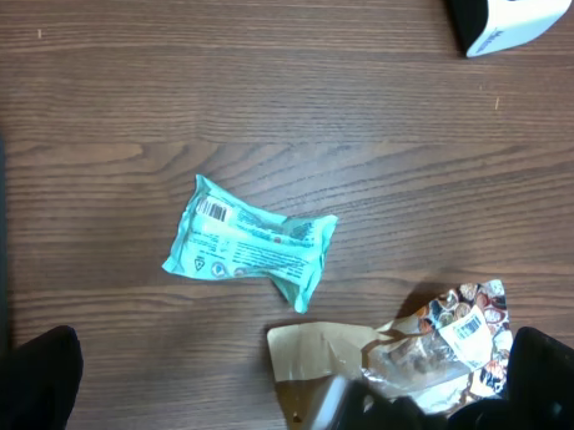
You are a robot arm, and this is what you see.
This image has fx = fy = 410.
Input: With the teal packet as the reference, is the label to its left or right in the image?
Output: Right
Input: Robot gripper fingers open to 1.8cm: is the label too wide to fit between them? Return a boolean.
Output: True
Input: As seen in the frame, should the label be carried up or down to reach the teal packet?
Output: Up
